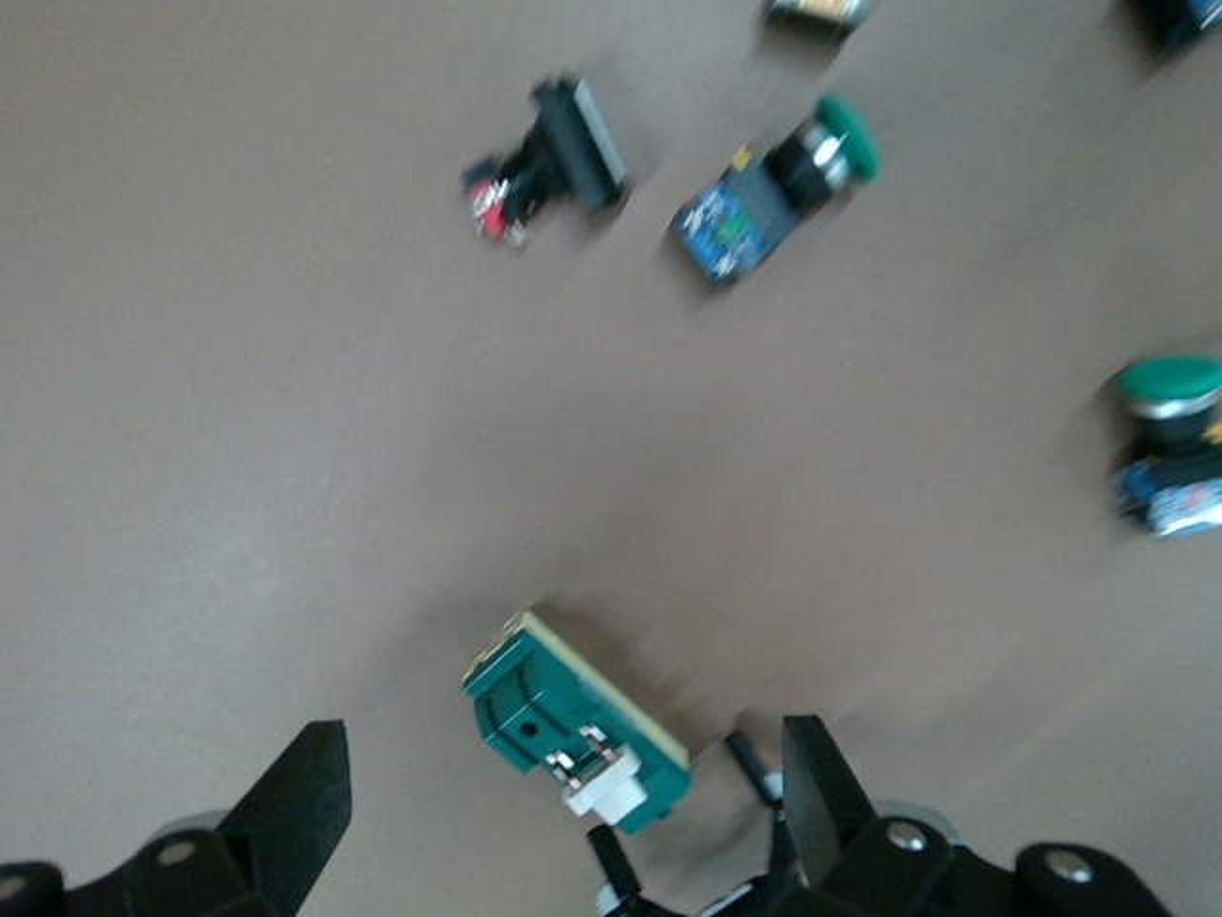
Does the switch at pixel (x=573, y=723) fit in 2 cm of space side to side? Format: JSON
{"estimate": false}
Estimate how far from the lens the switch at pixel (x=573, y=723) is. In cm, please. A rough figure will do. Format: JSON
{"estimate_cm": 34}
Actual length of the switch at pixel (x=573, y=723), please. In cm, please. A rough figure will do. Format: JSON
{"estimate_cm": 12}
